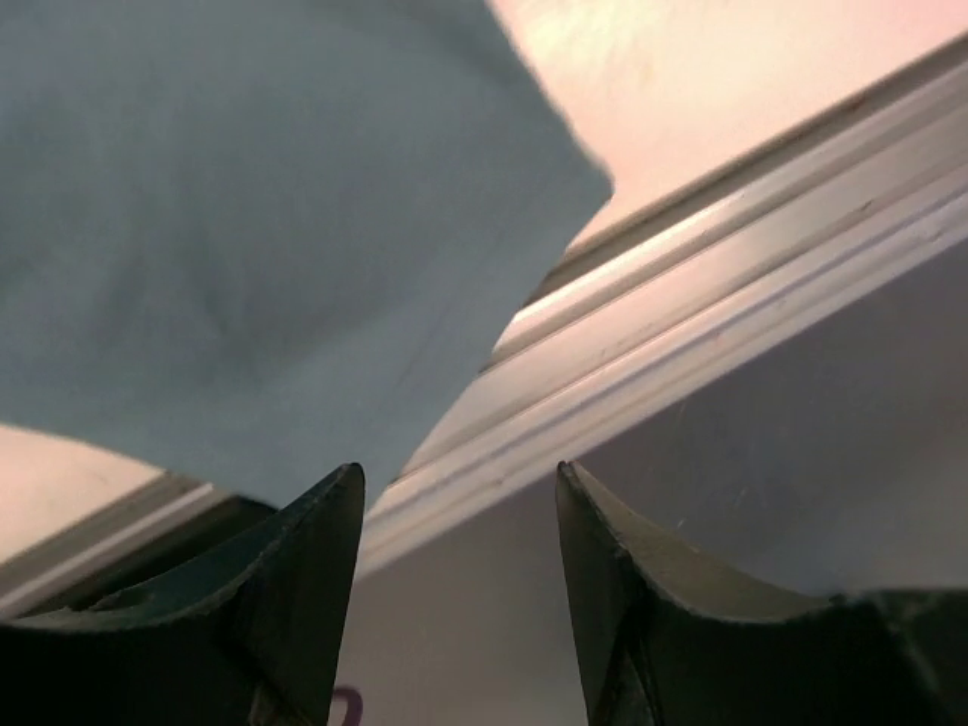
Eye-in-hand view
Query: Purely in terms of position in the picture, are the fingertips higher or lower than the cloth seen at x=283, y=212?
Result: lower
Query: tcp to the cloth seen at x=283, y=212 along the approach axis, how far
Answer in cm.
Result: ~8.5 cm
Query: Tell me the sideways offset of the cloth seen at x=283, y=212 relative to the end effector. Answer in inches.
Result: left by 2.4 in
